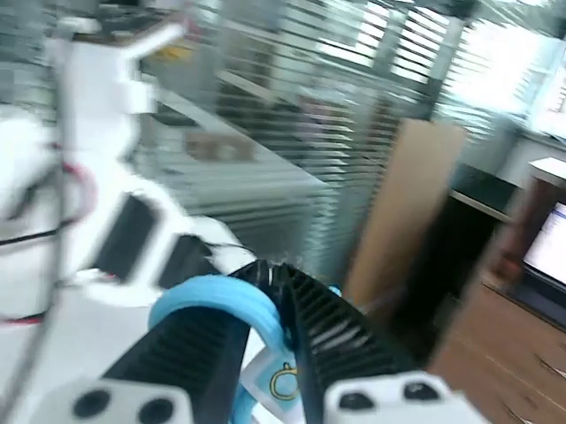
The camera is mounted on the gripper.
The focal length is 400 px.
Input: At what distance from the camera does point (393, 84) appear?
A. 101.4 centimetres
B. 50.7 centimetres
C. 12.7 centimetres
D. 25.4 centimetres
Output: A. 101.4 centimetres
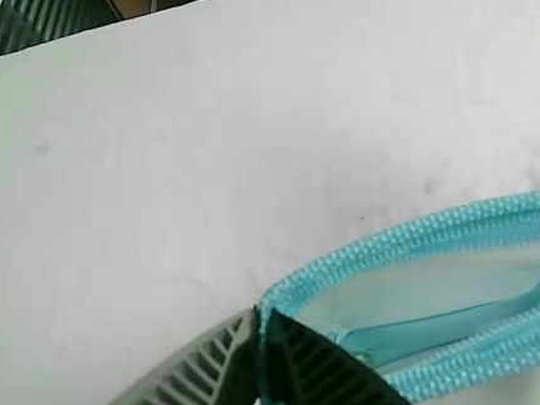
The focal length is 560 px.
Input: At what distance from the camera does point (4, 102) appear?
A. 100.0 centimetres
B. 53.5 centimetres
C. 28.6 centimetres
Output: B. 53.5 centimetres
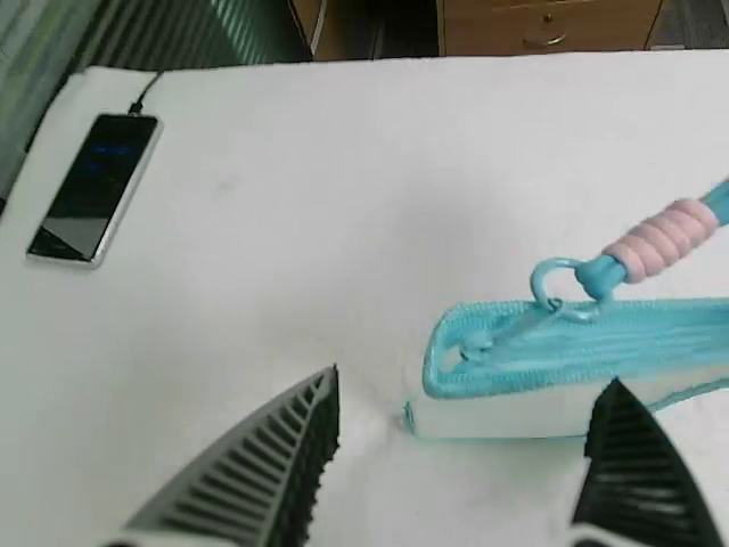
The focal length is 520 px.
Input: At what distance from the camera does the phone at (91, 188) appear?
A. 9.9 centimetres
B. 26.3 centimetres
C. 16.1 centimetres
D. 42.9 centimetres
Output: D. 42.9 centimetres
